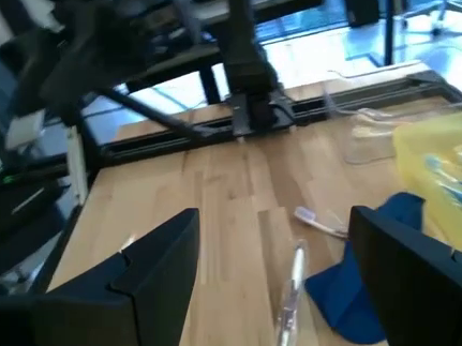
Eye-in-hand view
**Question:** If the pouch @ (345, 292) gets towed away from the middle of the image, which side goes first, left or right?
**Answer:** right

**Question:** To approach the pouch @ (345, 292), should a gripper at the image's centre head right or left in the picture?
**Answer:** right

